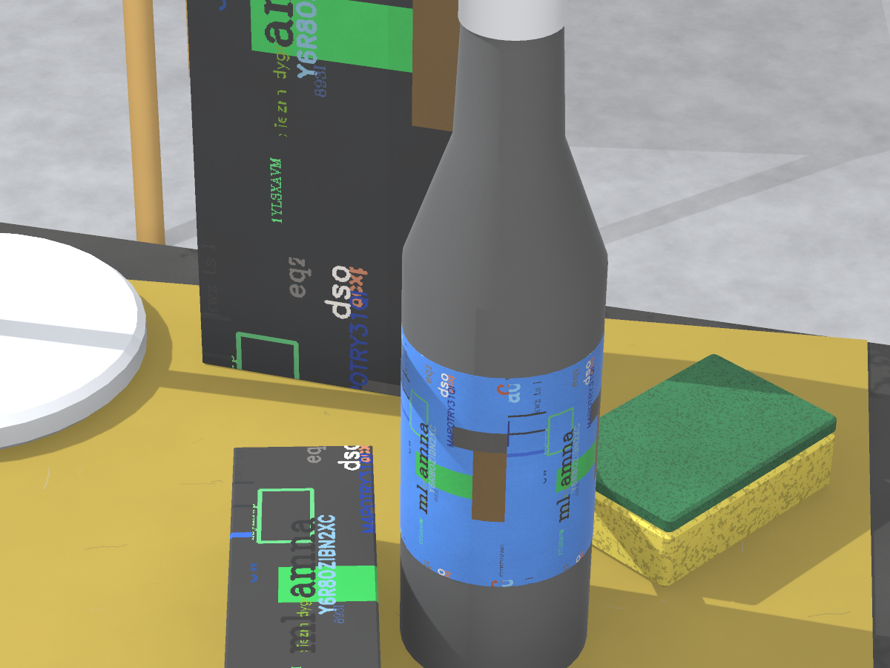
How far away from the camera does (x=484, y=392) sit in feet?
2.370

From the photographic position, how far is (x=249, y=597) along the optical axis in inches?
29.71

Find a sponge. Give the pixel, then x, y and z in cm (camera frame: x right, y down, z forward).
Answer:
(703, 466), at (8.6, 4.4, 83.3)

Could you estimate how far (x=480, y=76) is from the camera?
688mm

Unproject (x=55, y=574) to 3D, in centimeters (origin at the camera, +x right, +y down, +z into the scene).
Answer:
(-12.8, 7.9, 82.6)

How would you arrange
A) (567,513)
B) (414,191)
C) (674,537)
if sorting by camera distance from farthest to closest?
(414,191), (674,537), (567,513)

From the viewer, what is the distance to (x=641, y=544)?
2.696 ft

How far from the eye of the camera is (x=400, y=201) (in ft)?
2.866

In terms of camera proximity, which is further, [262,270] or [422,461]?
[262,270]

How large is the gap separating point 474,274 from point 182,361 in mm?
254

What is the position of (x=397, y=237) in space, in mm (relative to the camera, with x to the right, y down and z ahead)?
(-16, -34, 881)

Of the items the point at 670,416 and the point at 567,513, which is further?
the point at 670,416

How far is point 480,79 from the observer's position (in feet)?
2.259

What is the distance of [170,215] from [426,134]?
1722 mm

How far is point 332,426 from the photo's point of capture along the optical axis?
2.956ft

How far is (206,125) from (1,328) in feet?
0.384

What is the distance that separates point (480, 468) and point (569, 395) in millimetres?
34

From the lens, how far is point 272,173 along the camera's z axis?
2.894ft
